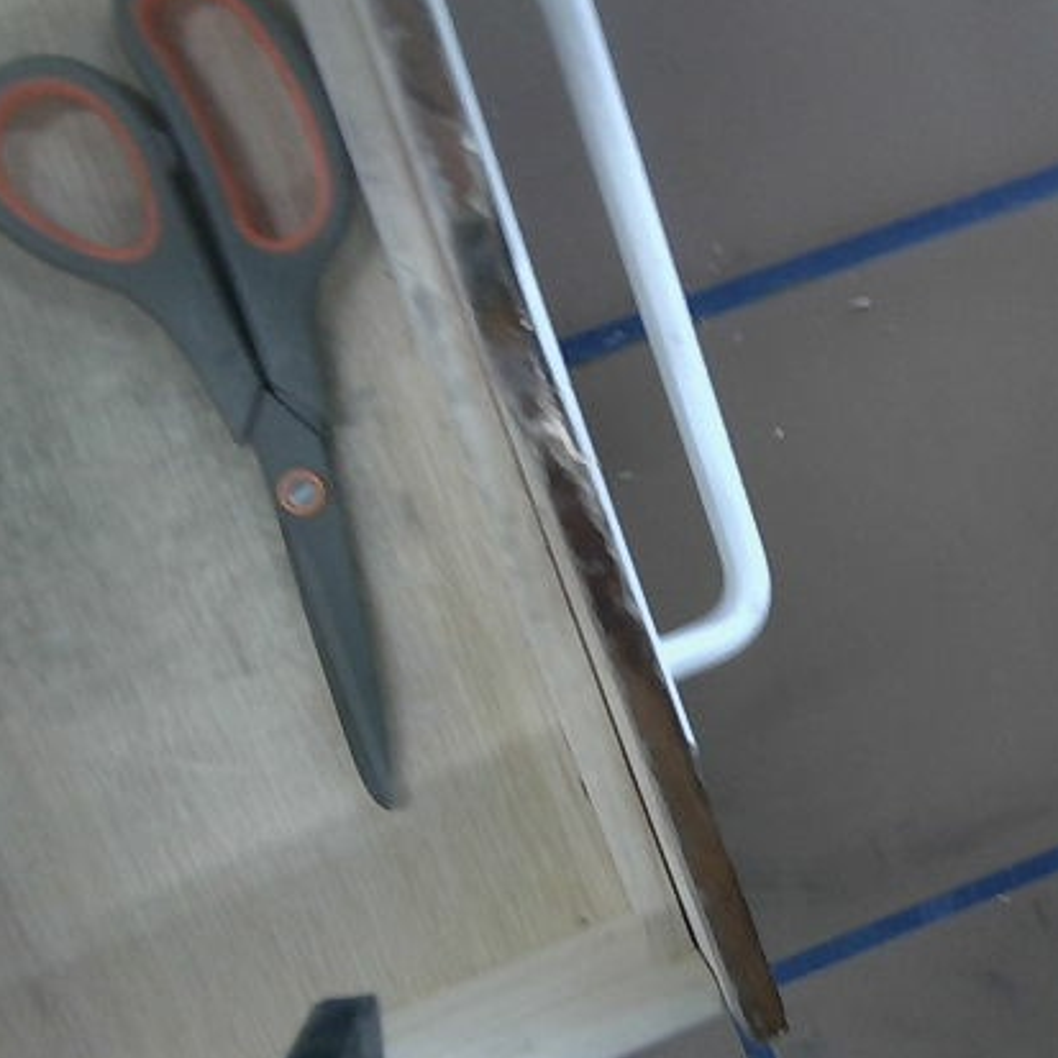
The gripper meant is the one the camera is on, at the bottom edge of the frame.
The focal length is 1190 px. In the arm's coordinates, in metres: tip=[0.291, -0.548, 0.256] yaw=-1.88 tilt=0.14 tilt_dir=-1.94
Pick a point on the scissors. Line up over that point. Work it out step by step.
Scissors: at (224, 277)
Spot straight below the gripper: (648, 815)
Offset right in the picture ~ -0.089 m
Offset up in the picture ~ 0.117 m
Picture right, in the arm's axes = (cos(yaw), sin(yaw)) = (cos(-1.88), sin(-1.88)) = (-0.304, -0.953)
Picture up, in the arm's axes = (-sin(yaw), cos(yaw)) = (0.953, -0.304)
Move = offset right * picture right + offset up * picture up = -0.089 * (-0.304, -0.953) + 0.117 * (0.953, -0.304) = (0.139, 0.049) m
Goal = tip + move = (0.291, -0.548) + (0.139, 0.049) = (0.430, -0.499) m
Distance to move = sqrt(0.139**2 + 0.049**2) = 0.147 m
Already lined up (within 0.02 m)? 0.147 >= 0.02, so no
